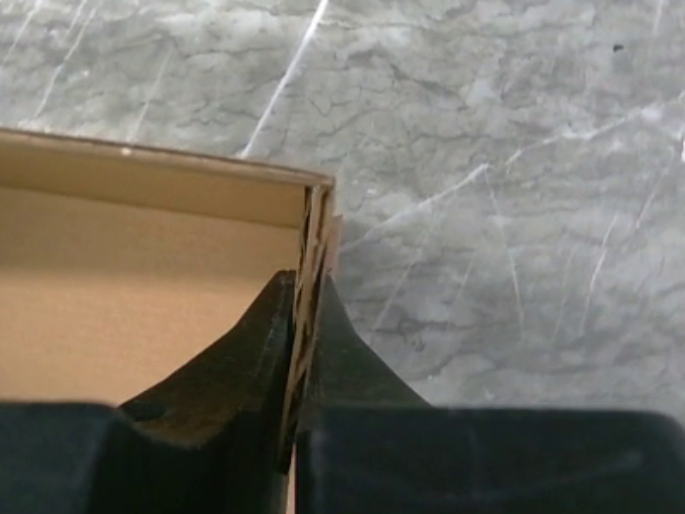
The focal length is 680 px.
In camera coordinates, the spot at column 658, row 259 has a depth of 26.9 cm.
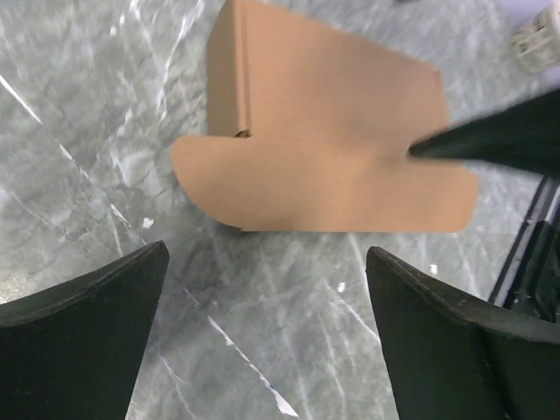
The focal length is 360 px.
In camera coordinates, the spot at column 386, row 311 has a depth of 12.1 cm.
